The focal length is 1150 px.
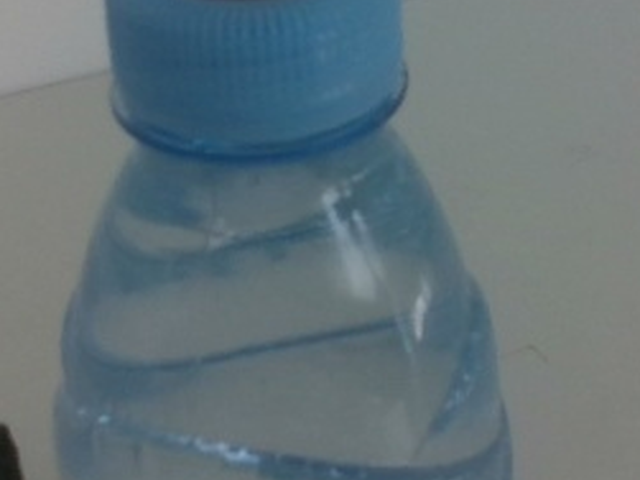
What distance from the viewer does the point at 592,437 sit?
288mm

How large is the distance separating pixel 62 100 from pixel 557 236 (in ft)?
0.66

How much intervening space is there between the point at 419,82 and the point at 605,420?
204 mm

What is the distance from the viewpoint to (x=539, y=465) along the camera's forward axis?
0.28m

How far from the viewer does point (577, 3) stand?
1.736 feet

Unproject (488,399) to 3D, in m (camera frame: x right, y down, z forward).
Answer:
(0.044, 0.041, 0.300)

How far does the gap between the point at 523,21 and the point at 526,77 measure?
61mm

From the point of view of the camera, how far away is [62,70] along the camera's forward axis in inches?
17.86

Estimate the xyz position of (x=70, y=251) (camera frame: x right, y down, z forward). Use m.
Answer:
(-0.078, 0.004, 0.364)

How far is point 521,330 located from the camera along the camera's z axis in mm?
324

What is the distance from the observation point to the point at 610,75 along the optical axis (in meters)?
0.46

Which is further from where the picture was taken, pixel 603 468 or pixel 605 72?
pixel 605 72

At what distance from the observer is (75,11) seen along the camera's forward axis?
442 millimetres

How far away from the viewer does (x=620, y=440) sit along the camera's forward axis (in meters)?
0.29

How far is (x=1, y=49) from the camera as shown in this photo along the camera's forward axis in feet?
1.44

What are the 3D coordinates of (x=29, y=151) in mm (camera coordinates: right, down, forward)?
(-104, -32, 418)

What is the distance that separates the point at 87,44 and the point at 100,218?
0.336 feet

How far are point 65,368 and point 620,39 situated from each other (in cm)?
29.2
